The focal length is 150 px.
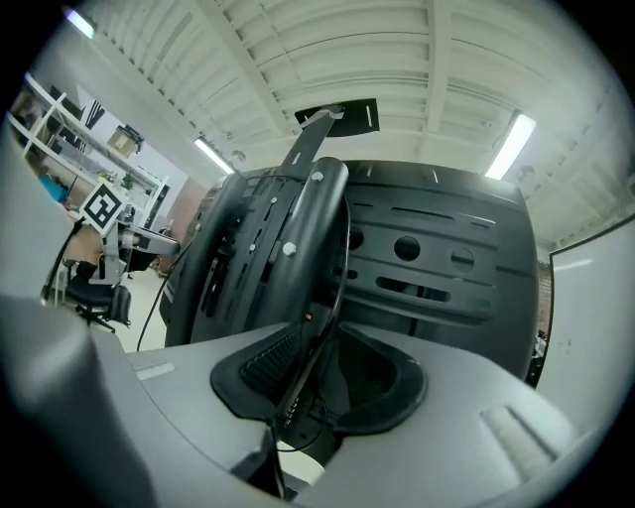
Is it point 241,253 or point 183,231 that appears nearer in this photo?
point 241,253

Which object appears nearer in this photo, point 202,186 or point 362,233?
point 362,233

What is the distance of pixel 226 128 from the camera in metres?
1.527

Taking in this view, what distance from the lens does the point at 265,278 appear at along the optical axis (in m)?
0.209

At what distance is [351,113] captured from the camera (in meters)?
0.331

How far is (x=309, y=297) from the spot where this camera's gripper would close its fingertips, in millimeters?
43

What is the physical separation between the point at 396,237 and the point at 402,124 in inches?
64.67

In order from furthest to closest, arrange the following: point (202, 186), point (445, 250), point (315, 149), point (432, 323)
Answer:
point (202, 186), point (315, 149), point (432, 323), point (445, 250)

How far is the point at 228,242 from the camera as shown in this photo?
259mm

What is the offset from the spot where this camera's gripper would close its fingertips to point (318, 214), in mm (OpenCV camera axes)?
(7, -92, 46)

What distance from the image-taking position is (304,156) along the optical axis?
0.860 ft

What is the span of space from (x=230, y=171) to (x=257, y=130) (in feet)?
2.333

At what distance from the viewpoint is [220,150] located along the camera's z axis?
77.51 inches

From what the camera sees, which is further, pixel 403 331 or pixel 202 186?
pixel 202 186

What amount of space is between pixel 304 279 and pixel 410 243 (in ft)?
0.413

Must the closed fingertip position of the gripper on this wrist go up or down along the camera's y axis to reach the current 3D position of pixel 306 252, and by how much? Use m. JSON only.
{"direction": "up", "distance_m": 0.052}

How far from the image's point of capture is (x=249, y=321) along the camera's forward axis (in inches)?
7.52

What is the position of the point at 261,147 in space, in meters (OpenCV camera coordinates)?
(-0.704, -1.291, 1.563)

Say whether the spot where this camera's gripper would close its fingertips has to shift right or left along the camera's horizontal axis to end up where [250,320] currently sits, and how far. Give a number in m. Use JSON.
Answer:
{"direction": "left", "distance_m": 0.090}

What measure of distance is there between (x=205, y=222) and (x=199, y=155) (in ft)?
10.480

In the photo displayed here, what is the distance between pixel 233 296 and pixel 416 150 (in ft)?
6.359

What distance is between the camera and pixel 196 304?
222mm

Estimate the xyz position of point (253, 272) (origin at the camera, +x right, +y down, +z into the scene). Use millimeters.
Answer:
(-96, 30, 209)

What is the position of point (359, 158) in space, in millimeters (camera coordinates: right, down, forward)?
(506, -1153, 1634)

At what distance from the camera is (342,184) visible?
0.174m

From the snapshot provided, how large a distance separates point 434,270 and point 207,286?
44.4 cm

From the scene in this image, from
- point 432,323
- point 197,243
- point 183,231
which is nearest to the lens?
point 432,323
